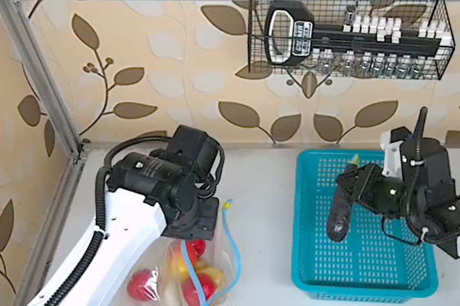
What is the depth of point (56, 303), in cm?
45.1
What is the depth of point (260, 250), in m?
1.035
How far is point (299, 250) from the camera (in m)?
0.912
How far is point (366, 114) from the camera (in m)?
1.178
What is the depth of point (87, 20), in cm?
100.6
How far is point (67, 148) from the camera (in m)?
1.239
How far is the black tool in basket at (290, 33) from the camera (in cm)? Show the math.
Edges: (290, 0), (290, 66)
Actual size ≈ 11.5 cm
Apparent size = 66 - 0 = 66 px
Focal length ≈ 490 px
Depth = focal length * actual size / apparent size = 490 * 11.5 / 66 = 85.4 cm
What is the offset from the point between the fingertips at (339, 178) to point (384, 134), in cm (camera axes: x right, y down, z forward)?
7.0, -7.3, -5.2
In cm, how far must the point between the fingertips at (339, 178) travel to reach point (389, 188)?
13.7
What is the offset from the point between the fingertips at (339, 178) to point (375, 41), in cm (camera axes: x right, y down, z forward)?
5.6, -23.2, -4.5
